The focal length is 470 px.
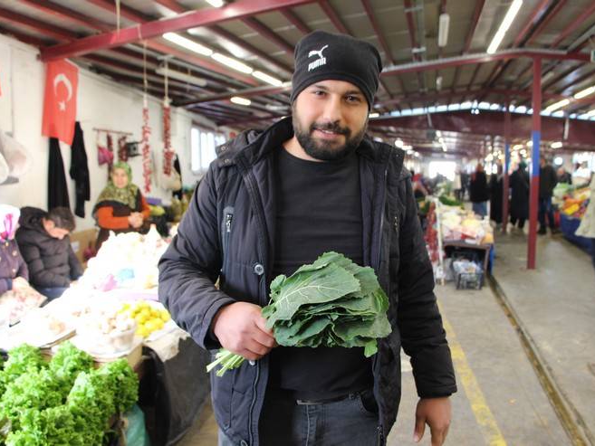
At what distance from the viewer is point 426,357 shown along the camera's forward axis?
1691 mm

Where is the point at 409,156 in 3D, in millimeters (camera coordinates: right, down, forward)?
(8183, -4814, 33929)

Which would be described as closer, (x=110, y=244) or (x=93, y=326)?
(x=93, y=326)

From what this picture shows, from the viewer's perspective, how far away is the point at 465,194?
1075 inches

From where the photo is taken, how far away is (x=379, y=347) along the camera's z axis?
1473 millimetres

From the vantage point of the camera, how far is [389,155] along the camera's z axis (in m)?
1.63

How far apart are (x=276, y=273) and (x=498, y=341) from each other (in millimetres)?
4621

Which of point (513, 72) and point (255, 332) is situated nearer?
point (255, 332)

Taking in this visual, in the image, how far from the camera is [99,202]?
698 cm

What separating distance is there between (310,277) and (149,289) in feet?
9.99

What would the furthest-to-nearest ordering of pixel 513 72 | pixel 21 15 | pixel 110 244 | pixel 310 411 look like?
pixel 513 72 > pixel 21 15 > pixel 110 244 > pixel 310 411

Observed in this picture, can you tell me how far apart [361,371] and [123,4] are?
20.1ft

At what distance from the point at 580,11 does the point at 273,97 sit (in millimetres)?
8778

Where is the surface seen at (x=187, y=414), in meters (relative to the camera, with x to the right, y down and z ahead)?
(-0.79, 1.38, 3.36)

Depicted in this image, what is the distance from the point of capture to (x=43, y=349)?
291 centimetres

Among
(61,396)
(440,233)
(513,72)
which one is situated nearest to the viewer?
(61,396)

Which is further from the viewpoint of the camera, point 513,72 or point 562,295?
point 513,72

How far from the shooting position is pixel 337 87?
4.82ft

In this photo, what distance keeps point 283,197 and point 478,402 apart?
3.34m

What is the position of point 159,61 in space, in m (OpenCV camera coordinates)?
(-2.70, -3.16, 9.21)

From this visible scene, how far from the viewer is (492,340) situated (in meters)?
5.31

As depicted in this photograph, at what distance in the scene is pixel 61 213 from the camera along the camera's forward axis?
211 inches

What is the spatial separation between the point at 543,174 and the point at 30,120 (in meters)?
12.2
